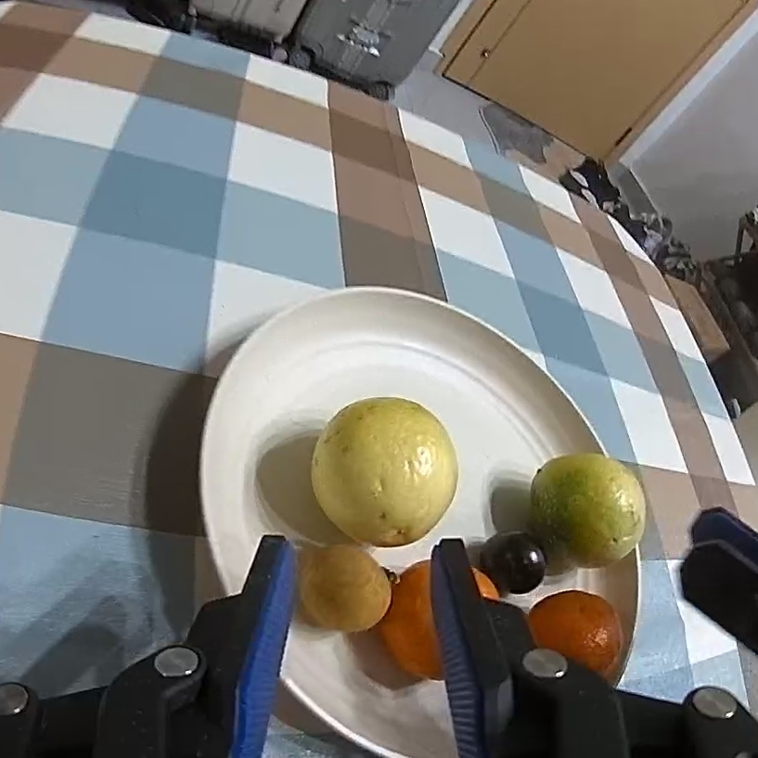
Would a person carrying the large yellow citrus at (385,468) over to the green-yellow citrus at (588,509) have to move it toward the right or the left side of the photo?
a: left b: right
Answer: b: right
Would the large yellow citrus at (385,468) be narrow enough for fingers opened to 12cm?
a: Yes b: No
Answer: a: Yes
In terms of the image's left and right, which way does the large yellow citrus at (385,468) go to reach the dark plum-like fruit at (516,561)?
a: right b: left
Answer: a: right
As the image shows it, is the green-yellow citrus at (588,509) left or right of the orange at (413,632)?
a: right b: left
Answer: a: right
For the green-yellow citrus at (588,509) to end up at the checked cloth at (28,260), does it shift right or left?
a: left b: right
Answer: a: left
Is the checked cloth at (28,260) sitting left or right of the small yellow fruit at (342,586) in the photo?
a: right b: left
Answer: b: left
